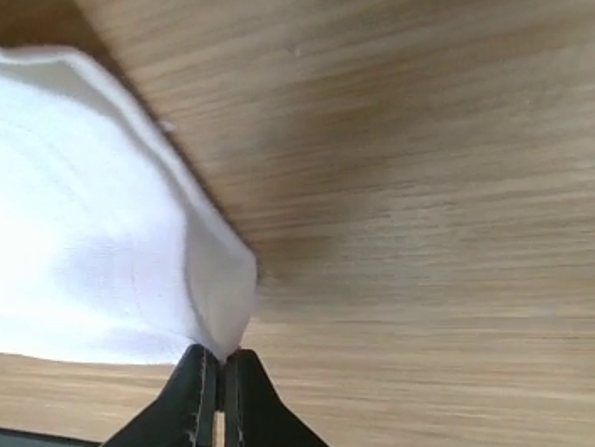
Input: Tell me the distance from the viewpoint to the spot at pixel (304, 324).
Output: 15.4 cm from the camera.
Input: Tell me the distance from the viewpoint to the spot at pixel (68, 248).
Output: 14.7 cm from the camera.
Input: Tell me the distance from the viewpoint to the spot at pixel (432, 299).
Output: 13.3 cm from the camera.
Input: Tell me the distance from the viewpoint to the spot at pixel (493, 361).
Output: 14.5 cm from the camera.
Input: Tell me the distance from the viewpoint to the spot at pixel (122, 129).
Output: 11.2 cm from the camera.
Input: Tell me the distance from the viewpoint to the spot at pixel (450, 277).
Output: 12.5 cm from the camera.
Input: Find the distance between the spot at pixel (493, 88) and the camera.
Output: Looks like 9.1 cm.
